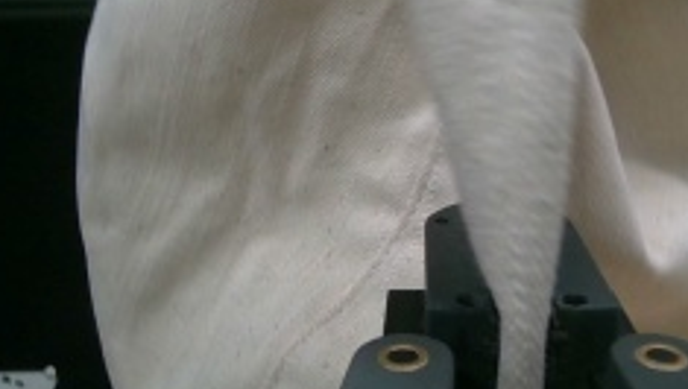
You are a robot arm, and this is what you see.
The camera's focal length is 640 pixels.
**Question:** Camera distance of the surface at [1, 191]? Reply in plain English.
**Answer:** 1104 mm or so.

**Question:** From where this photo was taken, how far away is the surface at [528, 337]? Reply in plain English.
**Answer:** 80 mm.

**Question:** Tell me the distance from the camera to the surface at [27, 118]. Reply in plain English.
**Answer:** 1105 mm from the camera.

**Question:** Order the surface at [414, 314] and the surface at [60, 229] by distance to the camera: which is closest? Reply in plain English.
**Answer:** It looks like the surface at [414, 314] is nearer.

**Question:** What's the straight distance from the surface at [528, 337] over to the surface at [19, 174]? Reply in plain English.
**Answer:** Somewhere around 1169 mm.

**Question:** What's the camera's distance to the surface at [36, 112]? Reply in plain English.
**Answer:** It's roughly 1110 mm from the lens.

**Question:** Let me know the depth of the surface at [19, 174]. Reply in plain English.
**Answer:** I'd estimate 1113 mm.

